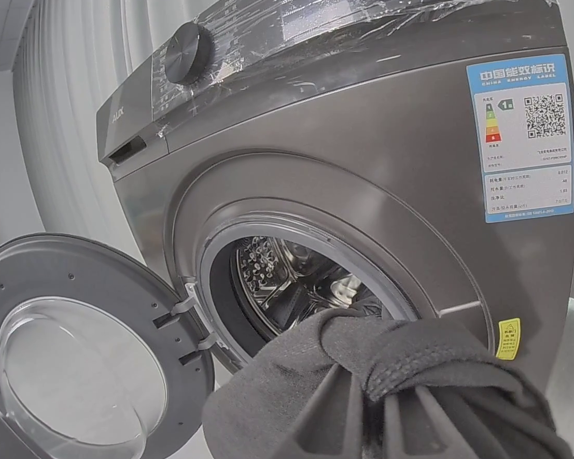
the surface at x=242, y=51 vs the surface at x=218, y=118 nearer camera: the surface at x=242, y=51
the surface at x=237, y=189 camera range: 29.3 cm
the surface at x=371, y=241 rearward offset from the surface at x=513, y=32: 13.1 cm
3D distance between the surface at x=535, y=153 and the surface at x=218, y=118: 27.0 cm
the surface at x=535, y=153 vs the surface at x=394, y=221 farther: the surface at x=394, y=221
